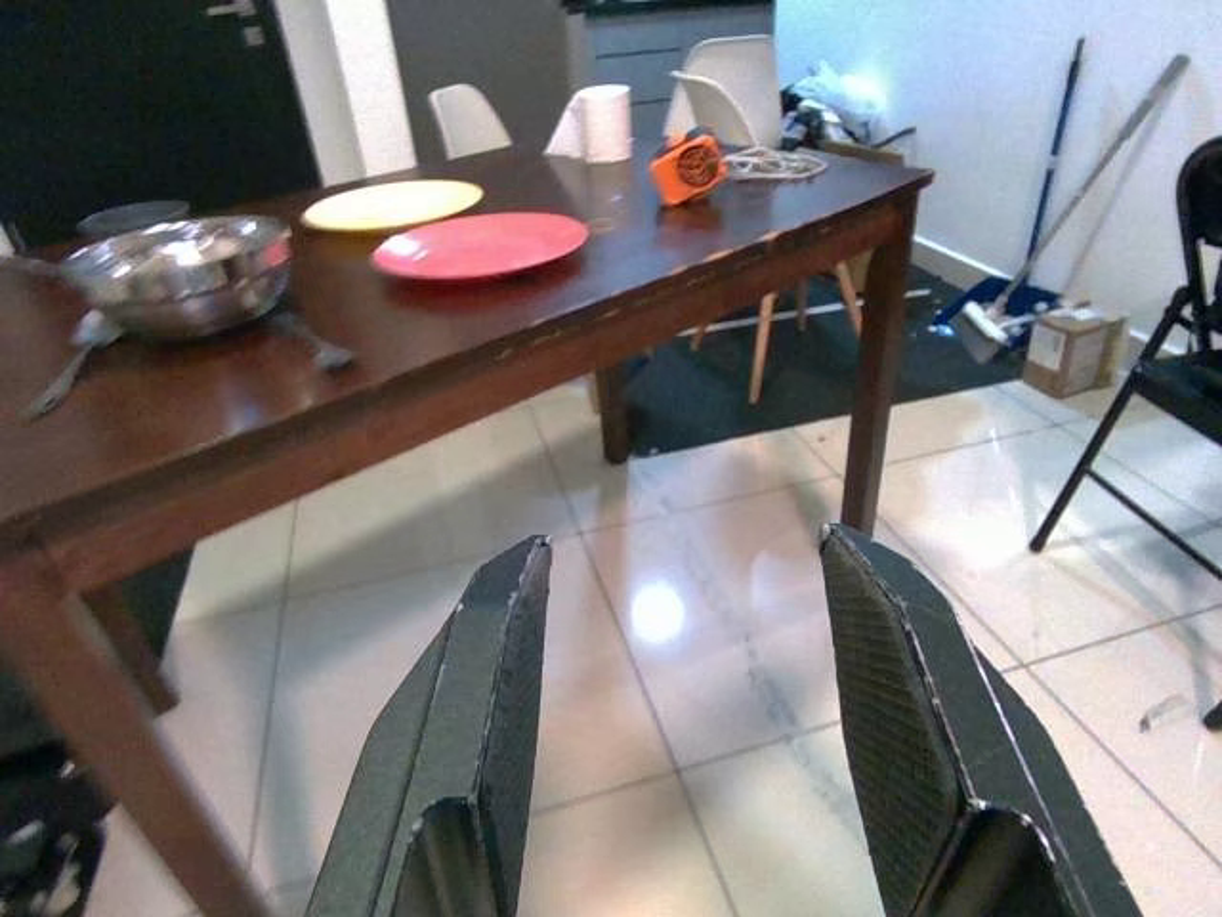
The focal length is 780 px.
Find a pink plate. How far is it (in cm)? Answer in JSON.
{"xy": [482, 247], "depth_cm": 81.8}
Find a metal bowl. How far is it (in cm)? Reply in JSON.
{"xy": [188, 277], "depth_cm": 59.8}
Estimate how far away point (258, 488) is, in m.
0.511
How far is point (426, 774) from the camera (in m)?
0.069
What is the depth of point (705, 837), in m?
0.963
